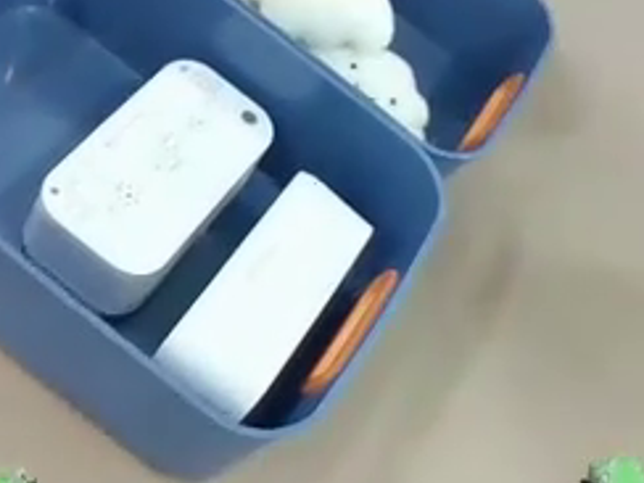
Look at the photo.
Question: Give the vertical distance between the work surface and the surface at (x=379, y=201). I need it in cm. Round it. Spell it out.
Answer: Five centimetres

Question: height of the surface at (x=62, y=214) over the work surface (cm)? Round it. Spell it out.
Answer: Six centimetres

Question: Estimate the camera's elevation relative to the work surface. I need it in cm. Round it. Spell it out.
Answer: Forty-four centimetres

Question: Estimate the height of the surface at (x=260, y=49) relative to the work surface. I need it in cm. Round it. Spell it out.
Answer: Eight centimetres

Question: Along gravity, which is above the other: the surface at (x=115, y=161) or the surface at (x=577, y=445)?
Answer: The surface at (x=115, y=161)

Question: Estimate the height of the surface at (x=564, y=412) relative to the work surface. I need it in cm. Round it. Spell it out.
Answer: Zero centimetres

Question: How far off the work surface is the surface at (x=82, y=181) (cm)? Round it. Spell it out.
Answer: Six centimetres

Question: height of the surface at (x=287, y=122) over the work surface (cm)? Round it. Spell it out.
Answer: Five centimetres

